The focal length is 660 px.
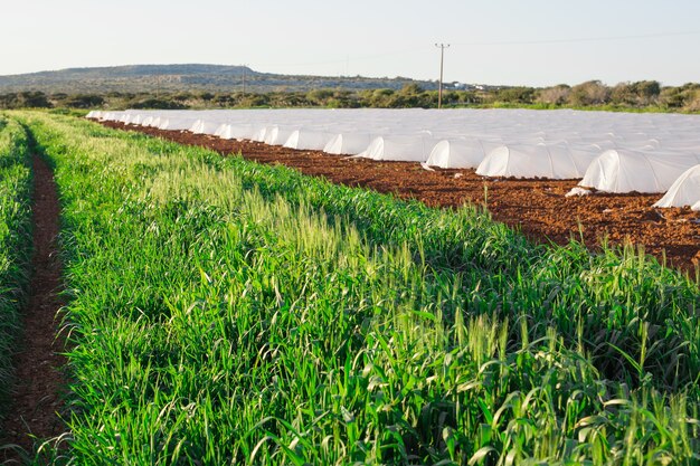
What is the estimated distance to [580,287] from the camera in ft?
13.9

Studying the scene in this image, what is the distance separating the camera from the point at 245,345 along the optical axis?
400cm

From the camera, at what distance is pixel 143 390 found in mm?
3518

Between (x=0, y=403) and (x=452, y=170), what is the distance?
1270cm

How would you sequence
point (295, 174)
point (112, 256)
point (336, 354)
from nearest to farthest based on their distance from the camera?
point (336, 354), point (112, 256), point (295, 174)

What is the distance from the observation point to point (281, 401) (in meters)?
3.22

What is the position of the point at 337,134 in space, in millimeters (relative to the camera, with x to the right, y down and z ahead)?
(-424, -3246, 21766)

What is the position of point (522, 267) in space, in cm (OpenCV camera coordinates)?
(144, 29, 548)

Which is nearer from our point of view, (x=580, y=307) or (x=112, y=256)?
(x=580, y=307)

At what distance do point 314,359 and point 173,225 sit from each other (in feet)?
12.0

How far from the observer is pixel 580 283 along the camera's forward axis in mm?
4559

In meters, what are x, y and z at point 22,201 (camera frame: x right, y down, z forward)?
(-4.95, -0.47, 9.99)

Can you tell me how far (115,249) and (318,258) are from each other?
2463mm

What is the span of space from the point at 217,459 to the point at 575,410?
1.54 m

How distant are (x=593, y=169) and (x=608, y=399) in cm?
1008

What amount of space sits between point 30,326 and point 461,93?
234 feet

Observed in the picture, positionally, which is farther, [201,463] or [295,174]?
[295,174]

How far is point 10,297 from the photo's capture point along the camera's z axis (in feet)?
19.3

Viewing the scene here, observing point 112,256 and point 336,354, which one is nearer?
point 336,354

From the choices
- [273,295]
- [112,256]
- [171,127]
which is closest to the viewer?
[273,295]

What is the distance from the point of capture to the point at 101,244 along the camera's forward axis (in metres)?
6.95

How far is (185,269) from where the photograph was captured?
17.7 ft

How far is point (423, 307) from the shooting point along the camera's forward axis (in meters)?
3.77
